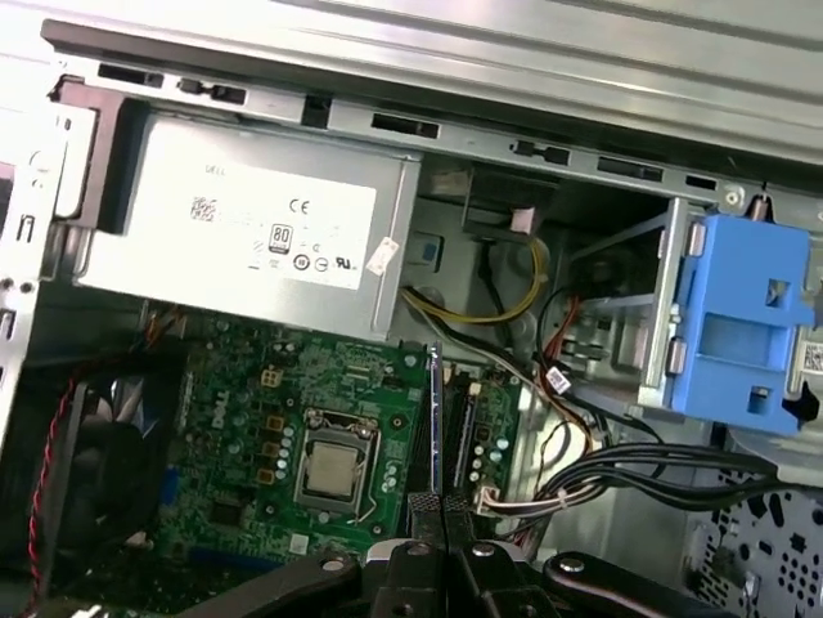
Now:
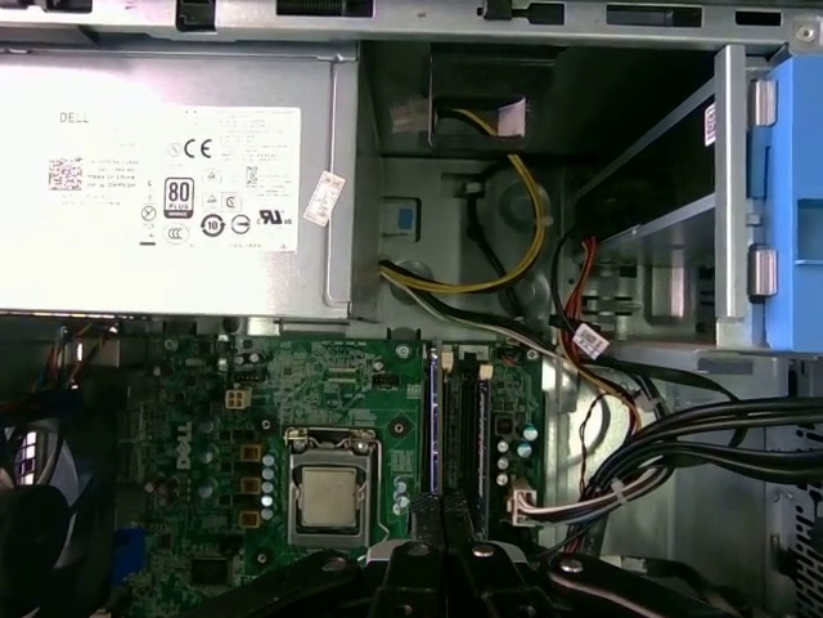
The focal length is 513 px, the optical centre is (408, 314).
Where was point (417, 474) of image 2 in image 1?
[406, 462]
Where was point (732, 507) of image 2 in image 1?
[658, 530]
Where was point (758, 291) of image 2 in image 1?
[671, 369]
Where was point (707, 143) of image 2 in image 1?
[658, 256]
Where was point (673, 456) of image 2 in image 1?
[608, 477]
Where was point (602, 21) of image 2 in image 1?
[594, 167]
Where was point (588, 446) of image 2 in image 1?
[547, 460]
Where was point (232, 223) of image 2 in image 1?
[315, 263]
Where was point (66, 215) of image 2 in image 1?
[199, 238]
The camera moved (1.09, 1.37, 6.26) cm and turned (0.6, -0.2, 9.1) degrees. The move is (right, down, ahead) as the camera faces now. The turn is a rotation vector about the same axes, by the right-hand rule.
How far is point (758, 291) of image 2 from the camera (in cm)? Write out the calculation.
In image 1: (671, 369)
Lens distortion: small
Corrected for the turn = (671, 369) rotated by (-0.6, 0.2, -9.1) degrees = (679, 332)
Shift in x = 679 - 758 = -79 px
Pixels from centre = 679 - 408 = 271 px
Depth = (focal length * move right - pixels from centre * move ahead) / shift = (513 * 1.09 - 271 * 6.26) / (-79) = (559.17 - 1696.46) / (-79) = -1137.29 / (-79) = 14.4 cm
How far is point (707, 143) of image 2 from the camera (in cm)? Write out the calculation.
In image 1: (658, 256)
Lens distortion: small
Corrected for the turn = (658, 256) rotated by (-0.6, 0.2, -9.1) degrees = (648, 222)
Shift in y = 222 - 143 = 79 px
Pixels from centre = 222 - 314 = -92 px
Depth = (focal length * move down - pixels from centre * move ahead) / shift = (513 * 1.37 - (-92) * 6.26) / 79 = (702.81 - (-575.92)) / 79 = 1278.73 / 79 = 16.2 cm
